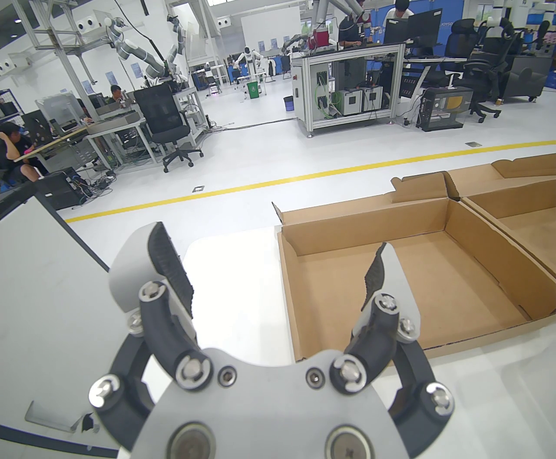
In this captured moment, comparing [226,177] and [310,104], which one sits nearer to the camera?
[226,177]

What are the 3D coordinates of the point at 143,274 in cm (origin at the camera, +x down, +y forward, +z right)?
(1.8, 8.6, -5.4)

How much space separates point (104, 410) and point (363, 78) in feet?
12.838

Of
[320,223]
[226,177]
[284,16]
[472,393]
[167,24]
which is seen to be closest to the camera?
[472,393]

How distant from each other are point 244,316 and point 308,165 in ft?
6.988

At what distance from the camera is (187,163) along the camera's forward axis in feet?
9.794

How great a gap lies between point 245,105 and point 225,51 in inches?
78.45

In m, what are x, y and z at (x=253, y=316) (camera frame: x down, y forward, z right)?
(0.136, 0.334, -0.029)

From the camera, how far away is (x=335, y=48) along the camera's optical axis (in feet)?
8.188

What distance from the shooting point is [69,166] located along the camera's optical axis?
280.2 cm

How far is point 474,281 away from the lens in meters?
0.296

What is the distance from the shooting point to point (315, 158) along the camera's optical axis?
2.344 metres

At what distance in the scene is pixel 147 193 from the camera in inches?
95.78

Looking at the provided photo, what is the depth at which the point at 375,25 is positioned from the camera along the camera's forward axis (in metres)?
2.797

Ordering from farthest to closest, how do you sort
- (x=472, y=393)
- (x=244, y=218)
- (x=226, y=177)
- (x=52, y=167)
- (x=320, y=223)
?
(x=52, y=167) > (x=226, y=177) > (x=244, y=218) > (x=320, y=223) > (x=472, y=393)

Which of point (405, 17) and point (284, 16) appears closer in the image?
point (405, 17)

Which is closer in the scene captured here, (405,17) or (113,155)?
(405,17)

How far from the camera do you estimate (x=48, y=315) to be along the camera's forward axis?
361 millimetres

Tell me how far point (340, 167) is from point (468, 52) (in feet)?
9.736

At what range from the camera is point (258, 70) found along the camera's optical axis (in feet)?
18.574

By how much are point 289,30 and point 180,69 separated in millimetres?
3226

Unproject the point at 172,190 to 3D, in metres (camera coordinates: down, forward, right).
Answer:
(-0.490, 2.383, -1.141)

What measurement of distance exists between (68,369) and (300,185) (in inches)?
73.53
